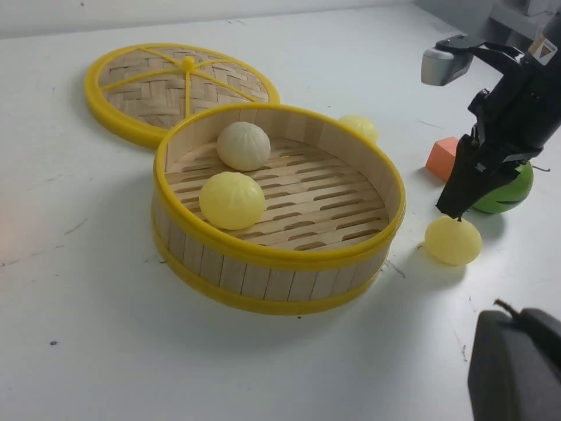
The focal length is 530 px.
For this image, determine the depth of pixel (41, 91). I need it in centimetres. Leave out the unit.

62.7

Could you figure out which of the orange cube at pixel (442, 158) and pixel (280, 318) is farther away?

orange cube at pixel (442, 158)

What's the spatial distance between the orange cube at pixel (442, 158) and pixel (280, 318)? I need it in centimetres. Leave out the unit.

31.4

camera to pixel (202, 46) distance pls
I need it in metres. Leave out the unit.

0.815

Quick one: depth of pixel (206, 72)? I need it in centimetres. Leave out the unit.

65.4

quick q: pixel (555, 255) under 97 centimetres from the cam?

Yes.

